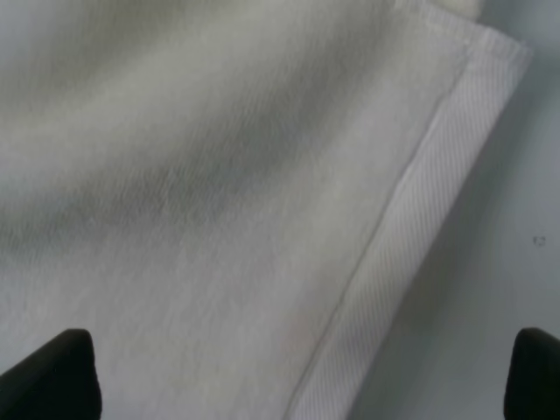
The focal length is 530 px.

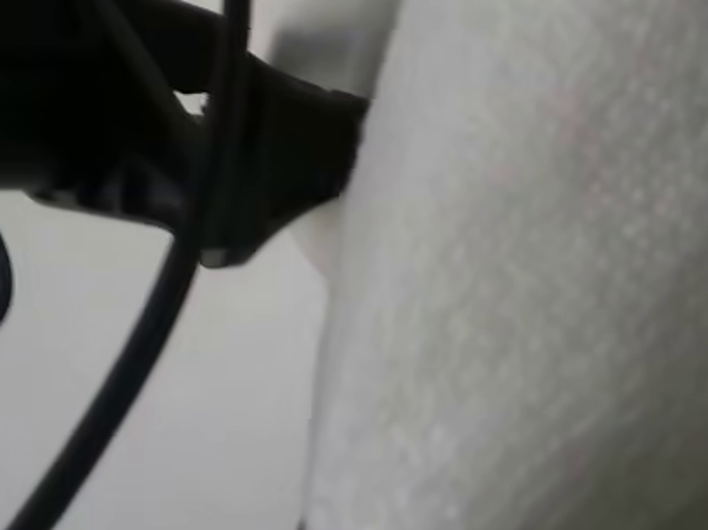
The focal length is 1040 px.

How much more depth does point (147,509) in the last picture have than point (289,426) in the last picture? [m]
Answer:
0.072 meters
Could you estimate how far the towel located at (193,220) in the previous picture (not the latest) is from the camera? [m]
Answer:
0.199 meters
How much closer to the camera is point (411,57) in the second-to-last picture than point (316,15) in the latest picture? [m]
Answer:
0.173 meters
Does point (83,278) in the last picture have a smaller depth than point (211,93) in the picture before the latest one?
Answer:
no
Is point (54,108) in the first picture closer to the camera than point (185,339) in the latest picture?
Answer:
yes
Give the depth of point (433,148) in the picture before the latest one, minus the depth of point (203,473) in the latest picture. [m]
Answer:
-0.235 meters
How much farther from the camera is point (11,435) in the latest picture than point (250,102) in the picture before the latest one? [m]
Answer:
0.352 meters
